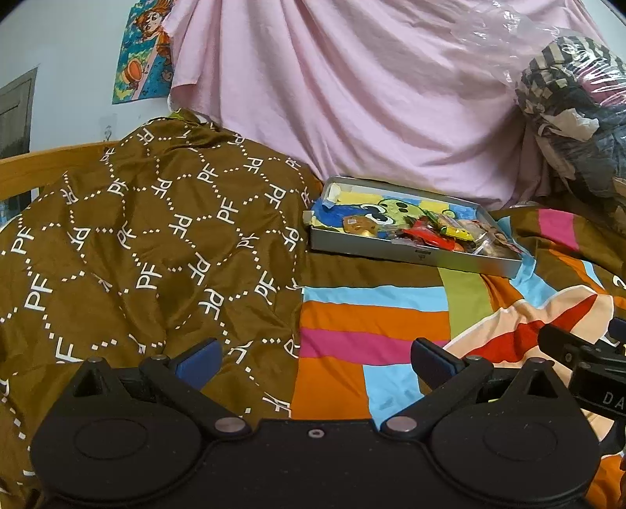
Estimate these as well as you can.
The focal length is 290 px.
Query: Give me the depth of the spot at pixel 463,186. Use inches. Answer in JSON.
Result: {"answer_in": 23.0}
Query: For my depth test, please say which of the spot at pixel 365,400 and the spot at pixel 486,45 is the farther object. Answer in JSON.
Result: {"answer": "spot at pixel 486,45"}
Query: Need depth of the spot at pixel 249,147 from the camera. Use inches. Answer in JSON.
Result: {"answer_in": 17.4}
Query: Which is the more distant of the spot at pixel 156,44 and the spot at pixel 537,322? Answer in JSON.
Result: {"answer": "spot at pixel 156,44"}
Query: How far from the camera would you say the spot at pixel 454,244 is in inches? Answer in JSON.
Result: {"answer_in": 15.9}
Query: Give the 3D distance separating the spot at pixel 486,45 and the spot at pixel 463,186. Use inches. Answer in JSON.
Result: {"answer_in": 14.4}
